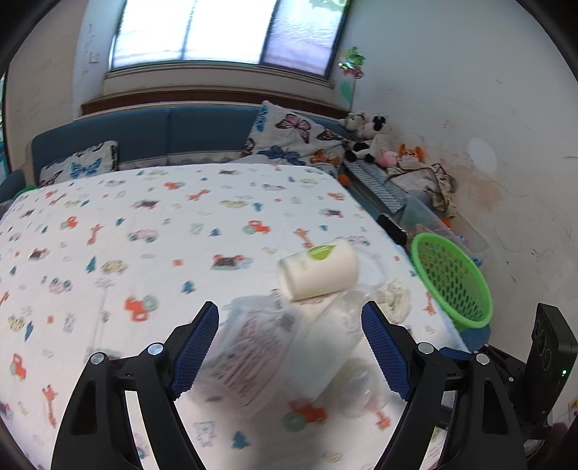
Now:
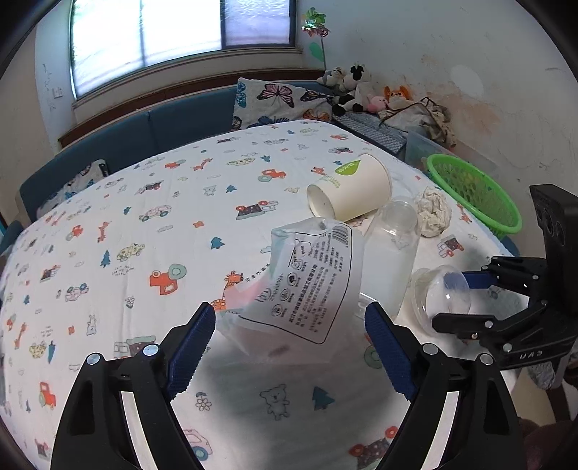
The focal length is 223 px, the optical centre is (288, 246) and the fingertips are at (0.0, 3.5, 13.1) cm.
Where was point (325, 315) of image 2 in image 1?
[254, 386]
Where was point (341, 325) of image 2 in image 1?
[266, 395]
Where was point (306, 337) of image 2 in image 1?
[235, 397]
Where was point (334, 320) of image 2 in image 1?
[260, 391]
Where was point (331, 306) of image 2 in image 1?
[260, 381]
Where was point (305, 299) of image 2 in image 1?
[240, 371]
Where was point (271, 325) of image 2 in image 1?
[210, 383]
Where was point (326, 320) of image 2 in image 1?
[254, 389]
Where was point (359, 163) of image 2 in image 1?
[333, 249]
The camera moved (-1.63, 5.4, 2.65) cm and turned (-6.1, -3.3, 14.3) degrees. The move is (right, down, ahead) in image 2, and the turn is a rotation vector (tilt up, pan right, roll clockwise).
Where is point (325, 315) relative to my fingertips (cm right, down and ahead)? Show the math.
Match in image 1: (254, 386)
Lens distortion: too large to triangulate
Depth by eye ≈ 13.6 cm
Right of the camera ≈ 2.4 cm
Down from the camera ≈ 4.4 cm
Offset = (right, down, depth) − fingertips = (2.4, 4.4, 13.6) − (0.0, 3.5, 13.1) = (2.4, 0.9, 0.5) cm
Between the fingers? maybe
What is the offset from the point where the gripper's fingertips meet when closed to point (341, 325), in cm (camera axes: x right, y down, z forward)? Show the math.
Match in image 1: (266, 395)
Lens distortion: too large to triangulate
Depth by eye ≈ 13.5 cm
Right of the camera ≈ 3.4 cm
Down from the camera ≈ 5.1 cm
Offset = (right, down, depth) − fingertips = (3.4, 5.1, 13.5) − (0.0, 3.5, 13.1) = (3.4, 1.6, 0.4) cm
Between the fingers? maybe
